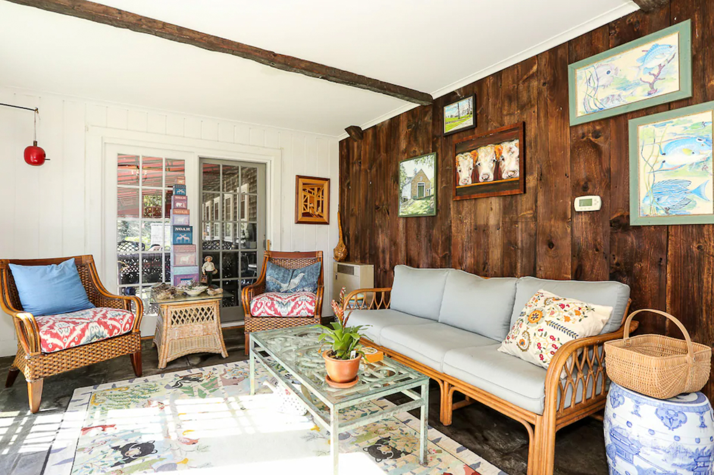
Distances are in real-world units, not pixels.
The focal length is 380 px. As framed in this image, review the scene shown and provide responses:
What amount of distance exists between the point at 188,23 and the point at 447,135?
2.24m

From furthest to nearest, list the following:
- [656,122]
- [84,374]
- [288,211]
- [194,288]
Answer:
[288,211] → [194,288] → [84,374] → [656,122]

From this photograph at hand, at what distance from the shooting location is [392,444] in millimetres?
2020

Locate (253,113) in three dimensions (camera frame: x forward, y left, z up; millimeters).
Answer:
(4273, 1169, 1398)

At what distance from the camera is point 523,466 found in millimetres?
1833

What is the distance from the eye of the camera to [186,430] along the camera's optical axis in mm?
2143

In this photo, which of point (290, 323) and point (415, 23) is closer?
point (415, 23)

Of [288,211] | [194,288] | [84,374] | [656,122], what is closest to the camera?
[656,122]

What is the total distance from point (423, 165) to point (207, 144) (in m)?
2.50

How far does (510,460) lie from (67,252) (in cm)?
416

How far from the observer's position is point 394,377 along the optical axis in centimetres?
190

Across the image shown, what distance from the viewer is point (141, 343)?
3.94 m

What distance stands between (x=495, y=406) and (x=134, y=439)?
1.93m

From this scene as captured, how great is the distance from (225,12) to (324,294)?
3477 millimetres

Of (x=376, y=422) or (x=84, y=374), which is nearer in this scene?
(x=376, y=422)

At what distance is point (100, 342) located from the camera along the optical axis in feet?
8.84

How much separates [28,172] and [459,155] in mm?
4002

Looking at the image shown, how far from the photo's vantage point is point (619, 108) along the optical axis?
2.28 meters

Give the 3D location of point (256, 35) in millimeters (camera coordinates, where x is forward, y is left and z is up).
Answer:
(2615, 695, 1399)

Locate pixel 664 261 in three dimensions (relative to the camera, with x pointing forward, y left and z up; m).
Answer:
(2.12, -1.73, -0.14)

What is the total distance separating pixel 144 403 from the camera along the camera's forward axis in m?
2.47

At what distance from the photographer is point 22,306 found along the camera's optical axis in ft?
9.01

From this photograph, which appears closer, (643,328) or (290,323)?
(643,328)
